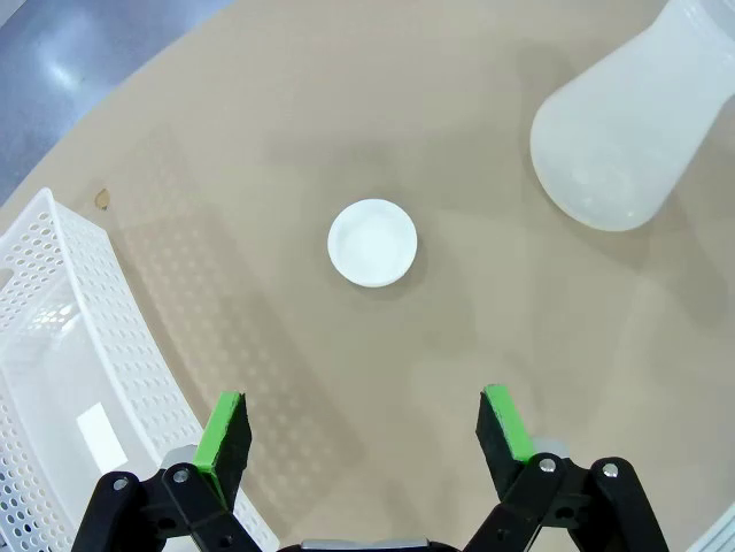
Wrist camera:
Looking at the small white round stopper located at 372,243, how wide is it? Use a full sentence. -> The small white round stopper located at 372,243 is approximately 0.054 meters in width.
So how far away from us is the small white round stopper located at 372,243 in this picture? Use a full sentence. -> The estimated depth of the small white round stopper located at 372,243 from the camera is 0.252 meters.
Between the frosted white conical flask located at 625,139 and the white perforated basket located at 70,345, which is at greater depth? Use a full sentence. -> For the frosted white conical flask located at 625,139 versus the white perforated basket located at 70,345, the deeper object is the white perforated basket.
